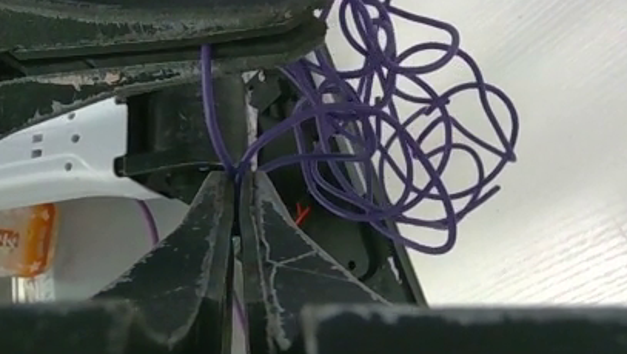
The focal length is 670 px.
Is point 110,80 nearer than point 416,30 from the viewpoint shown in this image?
Yes

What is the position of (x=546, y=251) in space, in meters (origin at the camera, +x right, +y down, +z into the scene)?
(0.120, 0.038, 0.367)

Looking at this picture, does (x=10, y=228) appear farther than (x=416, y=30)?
Yes

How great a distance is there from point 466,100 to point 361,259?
12.0 cm

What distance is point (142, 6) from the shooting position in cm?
12.9

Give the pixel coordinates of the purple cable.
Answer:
[395, 120]

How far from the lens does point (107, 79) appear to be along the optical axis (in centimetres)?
13.8

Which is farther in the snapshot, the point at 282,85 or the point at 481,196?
the point at 282,85

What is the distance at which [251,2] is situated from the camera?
0.419ft

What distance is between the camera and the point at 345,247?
452 millimetres

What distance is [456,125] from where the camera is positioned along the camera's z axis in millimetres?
407

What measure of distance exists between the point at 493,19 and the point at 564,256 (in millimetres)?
145

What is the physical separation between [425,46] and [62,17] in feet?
1.051

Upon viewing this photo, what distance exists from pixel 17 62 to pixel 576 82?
307 millimetres

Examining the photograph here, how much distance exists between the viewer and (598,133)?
0.356m

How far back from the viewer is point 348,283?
8.7 centimetres

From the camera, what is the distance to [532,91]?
385 millimetres

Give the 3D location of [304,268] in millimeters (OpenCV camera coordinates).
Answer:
(-1, 12, 91)
